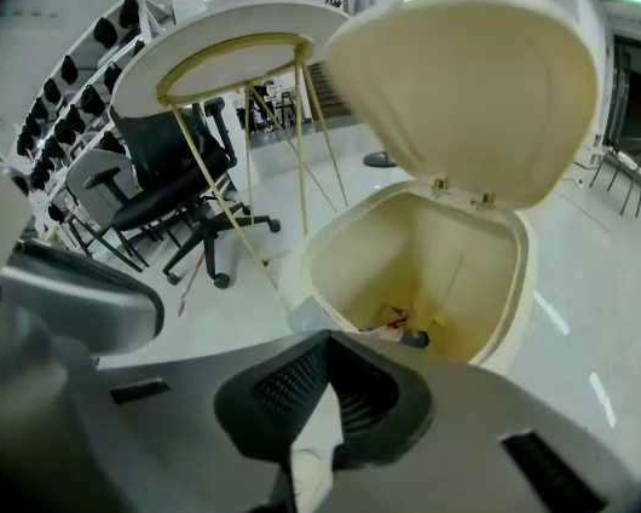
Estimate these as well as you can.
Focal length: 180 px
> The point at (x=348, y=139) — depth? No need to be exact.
About 162 centimetres.
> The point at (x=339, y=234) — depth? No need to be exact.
About 21 centimetres.
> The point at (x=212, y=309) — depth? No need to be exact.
About 71 centimetres.
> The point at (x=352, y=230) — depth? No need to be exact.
About 22 centimetres.
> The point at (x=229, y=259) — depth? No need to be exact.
About 91 centimetres.
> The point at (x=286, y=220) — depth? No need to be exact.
About 104 centimetres.
